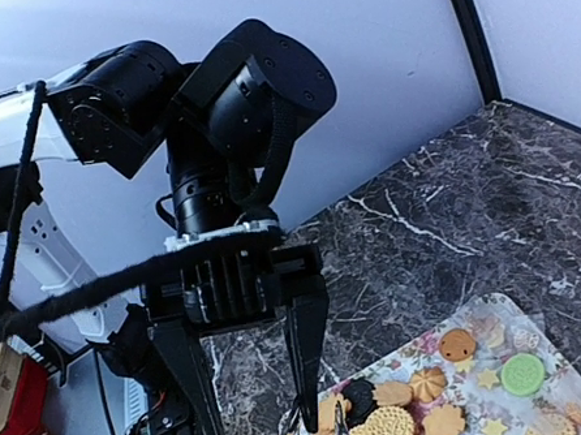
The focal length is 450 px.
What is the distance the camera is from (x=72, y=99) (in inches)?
9.79

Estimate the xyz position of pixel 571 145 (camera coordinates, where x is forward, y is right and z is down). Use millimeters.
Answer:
(587, 429, -116)

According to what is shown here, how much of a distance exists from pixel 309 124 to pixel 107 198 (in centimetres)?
57.3

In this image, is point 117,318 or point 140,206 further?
point 140,206

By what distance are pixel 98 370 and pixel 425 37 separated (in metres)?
0.842

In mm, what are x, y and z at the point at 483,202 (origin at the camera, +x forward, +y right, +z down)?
(596, 275, -23)

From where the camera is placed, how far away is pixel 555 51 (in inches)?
23.05

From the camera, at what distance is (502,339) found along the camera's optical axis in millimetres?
418

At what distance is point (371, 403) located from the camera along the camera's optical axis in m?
0.426

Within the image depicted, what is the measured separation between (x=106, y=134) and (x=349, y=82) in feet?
1.835

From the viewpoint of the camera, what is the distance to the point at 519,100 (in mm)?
755

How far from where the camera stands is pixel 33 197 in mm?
425

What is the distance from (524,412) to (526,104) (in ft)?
1.976

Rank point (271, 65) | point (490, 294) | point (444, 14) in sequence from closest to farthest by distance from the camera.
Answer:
1. point (271, 65)
2. point (490, 294)
3. point (444, 14)

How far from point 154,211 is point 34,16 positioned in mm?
381

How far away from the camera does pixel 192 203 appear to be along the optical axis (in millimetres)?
255

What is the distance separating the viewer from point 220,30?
2.100 ft

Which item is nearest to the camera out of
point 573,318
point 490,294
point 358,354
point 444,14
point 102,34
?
point 573,318

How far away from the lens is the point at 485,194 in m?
0.606

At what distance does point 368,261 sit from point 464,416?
0.284 meters

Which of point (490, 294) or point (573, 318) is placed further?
point (490, 294)

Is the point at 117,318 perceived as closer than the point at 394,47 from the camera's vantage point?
Yes

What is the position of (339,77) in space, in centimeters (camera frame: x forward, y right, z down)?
(72.9, 8.1, -23.7)
